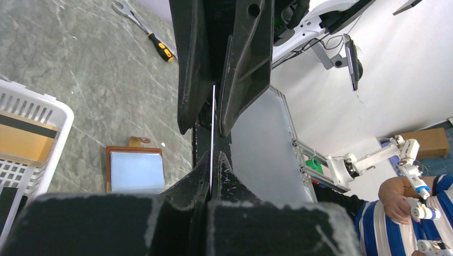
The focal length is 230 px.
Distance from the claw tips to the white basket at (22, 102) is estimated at 305 millimetres.
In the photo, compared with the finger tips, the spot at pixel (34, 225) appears lower.
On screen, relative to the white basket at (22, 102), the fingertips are lower.
